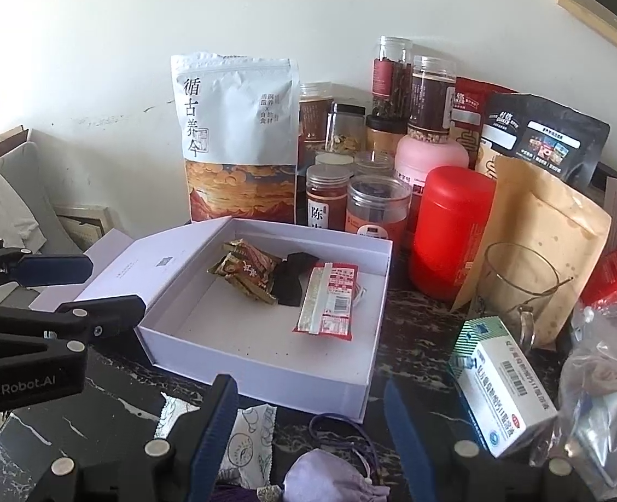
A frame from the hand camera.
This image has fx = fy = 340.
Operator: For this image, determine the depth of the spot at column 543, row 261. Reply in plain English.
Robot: The depth is 303 mm.
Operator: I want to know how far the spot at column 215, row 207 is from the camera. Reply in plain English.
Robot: About 477 mm from the camera.
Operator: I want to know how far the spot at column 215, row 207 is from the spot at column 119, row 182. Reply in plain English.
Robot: Approximately 525 mm.
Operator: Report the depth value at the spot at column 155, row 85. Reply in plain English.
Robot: Approximately 636 mm.
